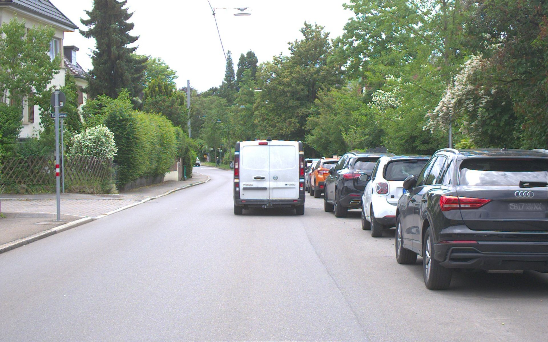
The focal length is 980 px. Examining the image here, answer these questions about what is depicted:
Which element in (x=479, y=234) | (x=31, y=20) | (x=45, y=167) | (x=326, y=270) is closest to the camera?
(x=479, y=234)

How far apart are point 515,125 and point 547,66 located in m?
3.18

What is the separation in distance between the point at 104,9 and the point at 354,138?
24.0 m

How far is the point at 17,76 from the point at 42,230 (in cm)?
1742

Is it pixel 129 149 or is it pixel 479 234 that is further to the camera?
pixel 129 149

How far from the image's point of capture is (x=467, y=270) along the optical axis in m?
10.3

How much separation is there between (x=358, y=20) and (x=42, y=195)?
34039 millimetres

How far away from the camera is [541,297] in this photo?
10496 mm

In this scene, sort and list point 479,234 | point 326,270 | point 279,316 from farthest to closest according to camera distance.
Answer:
1. point 326,270
2. point 479,234
3. point 279,316

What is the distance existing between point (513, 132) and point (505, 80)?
3.93m

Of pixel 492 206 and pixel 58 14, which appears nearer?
pixel 492 206

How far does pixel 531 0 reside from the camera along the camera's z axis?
16.3 meters

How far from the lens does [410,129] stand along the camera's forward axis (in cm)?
3395

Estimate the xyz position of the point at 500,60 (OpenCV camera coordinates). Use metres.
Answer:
(4.21, -1.96, 18.09)

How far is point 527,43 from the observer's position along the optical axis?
58.4 ft

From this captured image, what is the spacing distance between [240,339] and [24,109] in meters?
29.1

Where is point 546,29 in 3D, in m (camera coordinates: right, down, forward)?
(5.06, -2.54, 18.02)

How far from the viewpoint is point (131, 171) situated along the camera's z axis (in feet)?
139

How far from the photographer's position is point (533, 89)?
58.0 feet

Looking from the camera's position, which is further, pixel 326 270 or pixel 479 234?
pixel 326 270

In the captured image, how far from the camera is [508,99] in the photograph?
21.5 meters

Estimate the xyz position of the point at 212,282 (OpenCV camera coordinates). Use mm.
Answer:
(-692, 1331, 11404)

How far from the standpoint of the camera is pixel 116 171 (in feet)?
126
